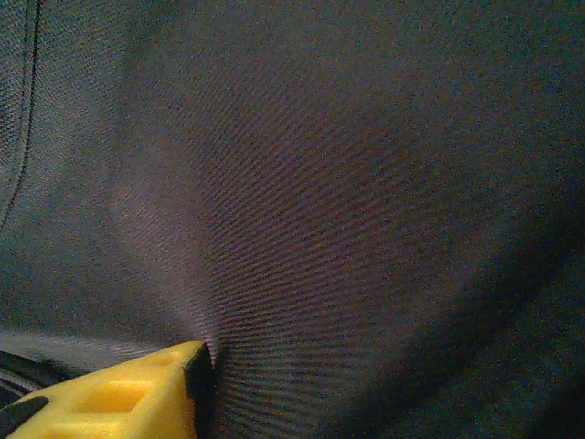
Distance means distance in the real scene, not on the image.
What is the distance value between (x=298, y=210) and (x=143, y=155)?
0.197 ft

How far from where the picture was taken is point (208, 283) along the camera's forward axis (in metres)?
0.092

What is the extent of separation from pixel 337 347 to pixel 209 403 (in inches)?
1.39

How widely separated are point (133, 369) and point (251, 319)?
26 millimetres

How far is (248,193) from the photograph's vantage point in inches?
3.40

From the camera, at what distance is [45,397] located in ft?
0.211

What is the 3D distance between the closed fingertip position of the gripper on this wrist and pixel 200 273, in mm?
33

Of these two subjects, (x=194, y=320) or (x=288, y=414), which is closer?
(x=288, y=414)

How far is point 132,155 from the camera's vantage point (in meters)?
0.112

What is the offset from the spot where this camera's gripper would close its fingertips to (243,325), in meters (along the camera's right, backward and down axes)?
(-0.012, 0.010, -0.012)

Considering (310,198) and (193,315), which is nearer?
(310,198)

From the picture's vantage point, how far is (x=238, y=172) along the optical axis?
8.9 cm

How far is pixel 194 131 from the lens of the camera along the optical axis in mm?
100

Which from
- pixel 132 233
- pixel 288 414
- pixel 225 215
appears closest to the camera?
pixel 288 414

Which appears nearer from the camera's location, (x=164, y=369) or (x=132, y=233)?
(x=164, y=369)

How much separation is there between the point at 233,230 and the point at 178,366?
0.106ft

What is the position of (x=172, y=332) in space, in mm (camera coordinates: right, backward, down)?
(-35, -104, 32)

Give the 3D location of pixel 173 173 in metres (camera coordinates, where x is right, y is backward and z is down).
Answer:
(-0.034, -0.103, -0.014)

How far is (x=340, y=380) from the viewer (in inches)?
2.59

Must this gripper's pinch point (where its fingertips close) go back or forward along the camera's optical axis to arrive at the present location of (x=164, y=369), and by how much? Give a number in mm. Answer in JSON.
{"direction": "back", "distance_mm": 19}

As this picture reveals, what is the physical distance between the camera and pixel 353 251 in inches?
2.79

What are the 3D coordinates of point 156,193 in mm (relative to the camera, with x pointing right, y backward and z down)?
(-40, -106, -9)

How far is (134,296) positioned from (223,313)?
43mm

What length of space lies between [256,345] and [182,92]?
0.236 ft

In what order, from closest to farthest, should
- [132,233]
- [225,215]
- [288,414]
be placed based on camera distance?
[288,414] → [225,215] → [132,233]

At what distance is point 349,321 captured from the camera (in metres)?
0.068
